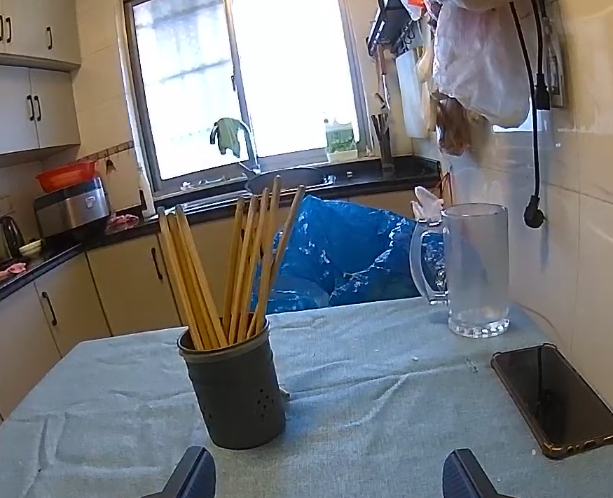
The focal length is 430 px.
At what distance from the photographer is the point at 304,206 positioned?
0.916 m

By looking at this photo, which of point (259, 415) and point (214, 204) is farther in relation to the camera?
point (214, 204)

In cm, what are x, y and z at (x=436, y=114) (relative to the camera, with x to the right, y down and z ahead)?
(32.0, -35.6, 103.4)

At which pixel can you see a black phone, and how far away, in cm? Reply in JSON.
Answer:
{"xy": [557, 400], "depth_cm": 32.6}

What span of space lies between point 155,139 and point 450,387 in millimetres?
2184

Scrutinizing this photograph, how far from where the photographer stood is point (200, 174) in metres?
2.225

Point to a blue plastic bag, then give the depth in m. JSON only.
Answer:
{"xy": [336, 257], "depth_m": 0.910}

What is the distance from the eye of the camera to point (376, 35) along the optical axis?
5.228ft

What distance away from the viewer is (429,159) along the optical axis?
5.342 feet

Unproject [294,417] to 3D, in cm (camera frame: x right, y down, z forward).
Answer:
(-1.2, 15.8, 38.6)

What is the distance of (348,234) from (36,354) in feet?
3.699

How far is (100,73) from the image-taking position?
6.545ft

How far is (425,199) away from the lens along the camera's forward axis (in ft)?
4.156

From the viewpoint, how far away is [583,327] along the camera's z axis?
0.555 meters

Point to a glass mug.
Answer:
(476, 271)

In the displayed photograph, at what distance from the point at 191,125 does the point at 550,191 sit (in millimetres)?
1928

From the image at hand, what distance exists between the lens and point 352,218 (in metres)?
0.905

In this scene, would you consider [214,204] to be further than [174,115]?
No

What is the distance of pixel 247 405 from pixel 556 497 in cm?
25.9

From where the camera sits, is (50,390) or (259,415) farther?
(50,390)
